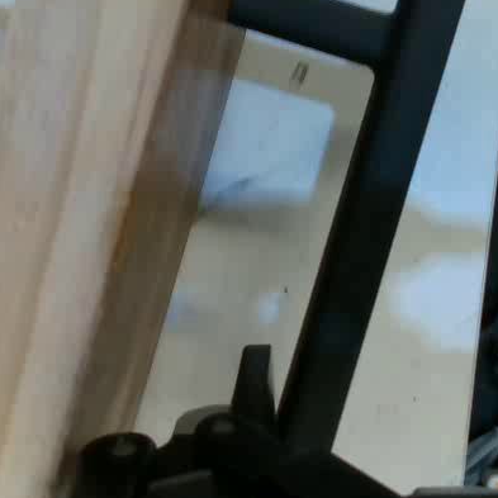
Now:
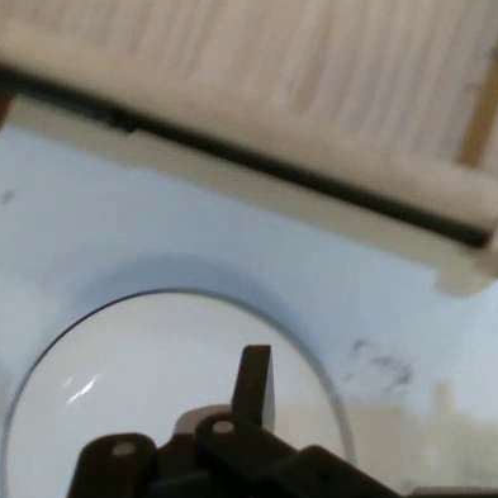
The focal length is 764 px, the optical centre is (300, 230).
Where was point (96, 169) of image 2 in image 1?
out of view
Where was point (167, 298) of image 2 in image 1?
out of view
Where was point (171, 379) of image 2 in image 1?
out of view
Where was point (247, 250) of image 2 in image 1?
out of view
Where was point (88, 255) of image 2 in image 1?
out of view
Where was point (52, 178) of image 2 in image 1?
out of view
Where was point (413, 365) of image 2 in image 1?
out of view
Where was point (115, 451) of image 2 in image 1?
on the gripper
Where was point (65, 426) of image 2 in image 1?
out of view
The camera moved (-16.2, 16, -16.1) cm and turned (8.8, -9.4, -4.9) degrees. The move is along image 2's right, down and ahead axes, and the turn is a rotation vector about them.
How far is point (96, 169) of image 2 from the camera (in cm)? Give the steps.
In image 1: out of view, so can't triangulate
Depth by eye ≈ 44.3 cm
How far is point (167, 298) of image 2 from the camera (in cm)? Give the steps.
In image 1: out of view, so can't triangulate
Depth by eye ≈ 40.7 cm
